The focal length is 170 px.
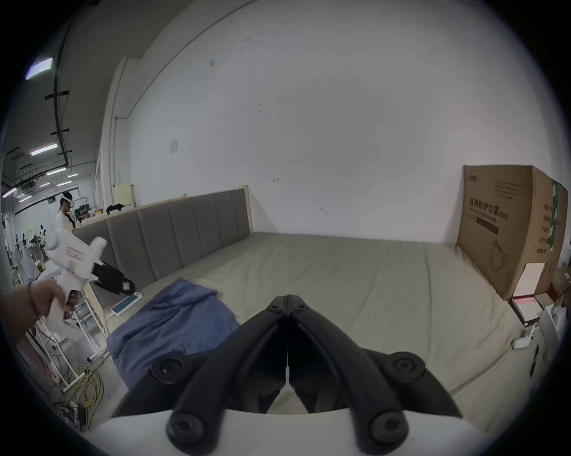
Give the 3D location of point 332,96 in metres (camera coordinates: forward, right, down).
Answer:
(0.820, 0.291, -0.825)

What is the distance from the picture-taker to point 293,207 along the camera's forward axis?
3.792 feet

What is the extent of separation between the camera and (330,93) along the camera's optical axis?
816 millimetres

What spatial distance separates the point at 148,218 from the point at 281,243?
29.39 inches

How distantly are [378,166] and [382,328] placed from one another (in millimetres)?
847

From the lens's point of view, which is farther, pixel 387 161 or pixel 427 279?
pixel 387 161

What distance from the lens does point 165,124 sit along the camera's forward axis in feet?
5.170

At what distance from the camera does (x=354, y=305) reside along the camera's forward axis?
0.446 m

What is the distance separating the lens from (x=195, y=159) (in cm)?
146.7

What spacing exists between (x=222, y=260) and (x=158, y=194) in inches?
81.74

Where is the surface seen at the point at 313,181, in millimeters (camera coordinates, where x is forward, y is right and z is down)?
(1045, 180, -298)

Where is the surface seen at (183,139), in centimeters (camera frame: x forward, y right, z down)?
(147.7, -111.9, -97.8)

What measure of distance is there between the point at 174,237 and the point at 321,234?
887mm

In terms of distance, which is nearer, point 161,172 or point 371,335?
point 371,335

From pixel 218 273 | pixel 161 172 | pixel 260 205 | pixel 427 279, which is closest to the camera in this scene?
pixel 427 279

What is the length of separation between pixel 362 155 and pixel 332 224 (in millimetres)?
469

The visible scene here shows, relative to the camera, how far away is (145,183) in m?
2.204

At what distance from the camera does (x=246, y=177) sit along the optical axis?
4.127 feet

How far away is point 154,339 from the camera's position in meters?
0.319

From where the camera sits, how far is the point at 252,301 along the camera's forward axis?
0.518 metres

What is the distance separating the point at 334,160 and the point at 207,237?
0.888 meters

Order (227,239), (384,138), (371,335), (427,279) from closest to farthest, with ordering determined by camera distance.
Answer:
(371,335) → (427,279) → (384,138) → (227,239)

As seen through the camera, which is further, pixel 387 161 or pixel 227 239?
pixel 227 239
